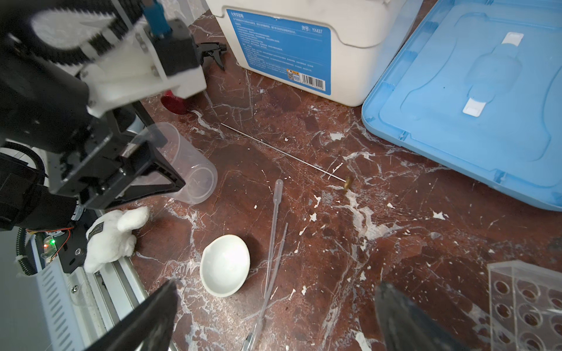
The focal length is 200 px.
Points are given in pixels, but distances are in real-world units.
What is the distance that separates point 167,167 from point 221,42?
1.406 ft

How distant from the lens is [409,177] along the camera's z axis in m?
0.254

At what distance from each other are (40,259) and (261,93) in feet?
1.557

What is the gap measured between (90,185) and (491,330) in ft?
1.211

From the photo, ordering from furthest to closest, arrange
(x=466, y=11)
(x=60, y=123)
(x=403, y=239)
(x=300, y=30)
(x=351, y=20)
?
(x=466, y=11) → (x=300, y=30) → (x=403, y=239) → (x=351, y=20) → (x=60, y=123)

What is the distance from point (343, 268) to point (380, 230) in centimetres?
6.2

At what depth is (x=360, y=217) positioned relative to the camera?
0.249 meters

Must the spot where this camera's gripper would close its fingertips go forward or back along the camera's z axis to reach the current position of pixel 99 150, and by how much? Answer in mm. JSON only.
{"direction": "forward", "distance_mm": 46}

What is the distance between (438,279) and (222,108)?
39.9 centimetres

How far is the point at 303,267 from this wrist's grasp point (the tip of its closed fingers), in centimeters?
16.0

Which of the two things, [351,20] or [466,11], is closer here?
[351,20]

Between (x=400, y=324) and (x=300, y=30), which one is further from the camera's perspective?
(x=300, y=30)

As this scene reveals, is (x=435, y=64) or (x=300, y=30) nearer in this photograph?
(x=300, y=30)

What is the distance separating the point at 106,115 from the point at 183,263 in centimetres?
20.4

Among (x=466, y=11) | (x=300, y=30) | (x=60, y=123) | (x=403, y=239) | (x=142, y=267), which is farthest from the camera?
(x=466, y=11)

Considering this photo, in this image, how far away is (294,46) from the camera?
285mm

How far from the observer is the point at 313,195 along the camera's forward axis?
0.274 meters

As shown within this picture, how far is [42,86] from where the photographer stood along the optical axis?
0.412 feet

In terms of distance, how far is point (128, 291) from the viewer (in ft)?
0.913

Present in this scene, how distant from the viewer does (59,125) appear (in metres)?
0.137

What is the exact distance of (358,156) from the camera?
0.928ft

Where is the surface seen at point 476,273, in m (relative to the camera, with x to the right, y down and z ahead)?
(0.207, 0.092, 0.201)

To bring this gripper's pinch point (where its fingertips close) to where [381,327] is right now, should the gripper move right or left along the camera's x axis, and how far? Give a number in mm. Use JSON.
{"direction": "right", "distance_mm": 50}

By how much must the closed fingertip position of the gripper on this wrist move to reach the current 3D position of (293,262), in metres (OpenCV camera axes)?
(0.026, 0.050, 0.151)

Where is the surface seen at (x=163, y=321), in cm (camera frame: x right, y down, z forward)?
(-4.6, 5.6, 8.2)

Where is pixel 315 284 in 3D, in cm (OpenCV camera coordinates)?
(4.8, 11.7, 23.0)

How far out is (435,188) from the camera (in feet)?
0.793
